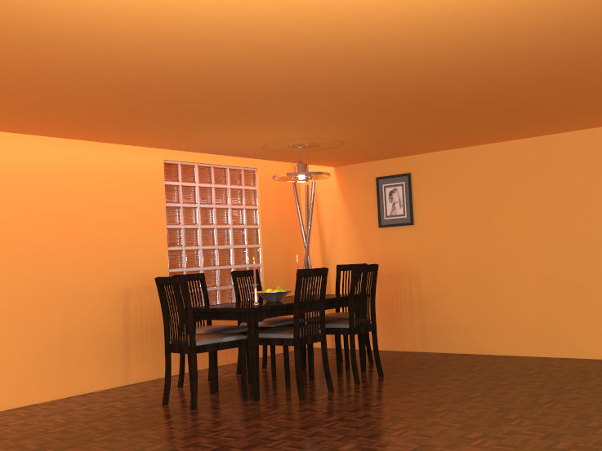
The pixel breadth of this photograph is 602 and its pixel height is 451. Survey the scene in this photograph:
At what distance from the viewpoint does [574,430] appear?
10.8 ft

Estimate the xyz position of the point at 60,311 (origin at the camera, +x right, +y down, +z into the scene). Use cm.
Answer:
(-165, 60, 507)

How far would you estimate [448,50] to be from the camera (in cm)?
305

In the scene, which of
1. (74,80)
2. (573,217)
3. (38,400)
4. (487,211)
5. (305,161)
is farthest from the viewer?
(305,161)

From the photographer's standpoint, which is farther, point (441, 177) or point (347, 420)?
point (441, 177)

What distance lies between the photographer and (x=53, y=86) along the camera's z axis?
11.1 feet

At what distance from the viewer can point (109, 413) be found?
4386mm

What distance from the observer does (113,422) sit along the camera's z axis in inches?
162

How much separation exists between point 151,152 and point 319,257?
2.01 meters

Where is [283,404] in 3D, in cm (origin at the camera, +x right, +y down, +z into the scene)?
(-10, 107, 431)

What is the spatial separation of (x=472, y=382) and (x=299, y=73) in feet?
8.00

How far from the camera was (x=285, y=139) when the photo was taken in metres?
5.16

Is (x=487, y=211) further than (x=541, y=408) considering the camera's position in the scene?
Yes

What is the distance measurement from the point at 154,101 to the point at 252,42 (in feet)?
3.62

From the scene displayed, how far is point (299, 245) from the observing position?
23.1 ft

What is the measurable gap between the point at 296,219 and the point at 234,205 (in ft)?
2.71

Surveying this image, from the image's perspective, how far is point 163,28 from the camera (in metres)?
2.64

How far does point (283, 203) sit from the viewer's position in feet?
22.7

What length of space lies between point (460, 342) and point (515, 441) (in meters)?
2.85

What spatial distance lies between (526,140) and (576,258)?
100 centimetres

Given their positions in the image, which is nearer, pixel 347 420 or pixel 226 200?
pixel 347 420

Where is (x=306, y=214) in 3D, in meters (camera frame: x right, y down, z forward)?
(0.06, -0.10, 6.82)

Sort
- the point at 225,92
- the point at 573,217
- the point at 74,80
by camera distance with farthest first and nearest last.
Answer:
1. the point at 573,217
2. the point at 225,92
3. the point at 74,80
